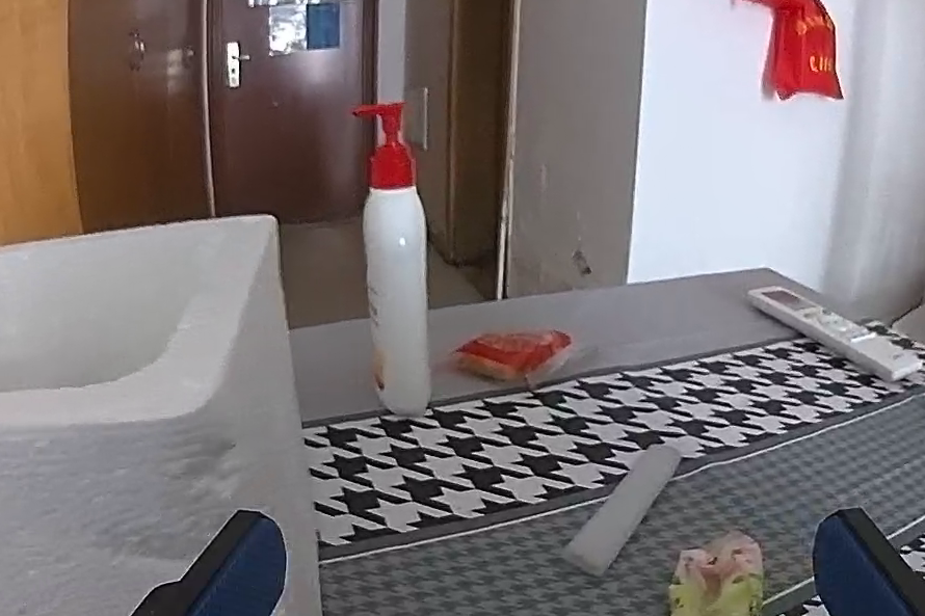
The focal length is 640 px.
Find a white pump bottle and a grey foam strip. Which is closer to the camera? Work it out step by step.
White pump bottle: pixel (398, 271), depth ≈ 37.6 cm
Grey foam strip: pixel (624, 507), depth ≈ 32.7 cm
Comparison: 32.7 < 37.6
Closer: grey foam strip
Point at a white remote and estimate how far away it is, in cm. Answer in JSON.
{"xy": [840, 330], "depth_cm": 52.7}
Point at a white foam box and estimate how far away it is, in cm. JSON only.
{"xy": [55, 469], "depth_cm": 10.7}
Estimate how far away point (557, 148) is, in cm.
183.9
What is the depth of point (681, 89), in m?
1.423
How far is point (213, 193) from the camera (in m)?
3.380
